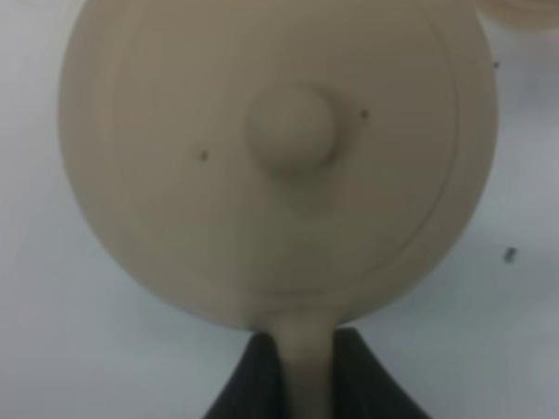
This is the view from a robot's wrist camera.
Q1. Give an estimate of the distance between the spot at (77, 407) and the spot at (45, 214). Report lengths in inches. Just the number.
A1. 3

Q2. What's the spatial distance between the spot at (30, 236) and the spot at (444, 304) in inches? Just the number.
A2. 6

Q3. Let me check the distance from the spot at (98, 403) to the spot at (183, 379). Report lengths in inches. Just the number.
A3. 1

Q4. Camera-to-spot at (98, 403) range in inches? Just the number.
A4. 8

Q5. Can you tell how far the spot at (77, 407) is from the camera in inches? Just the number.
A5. 8

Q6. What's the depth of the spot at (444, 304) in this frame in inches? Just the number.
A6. 8

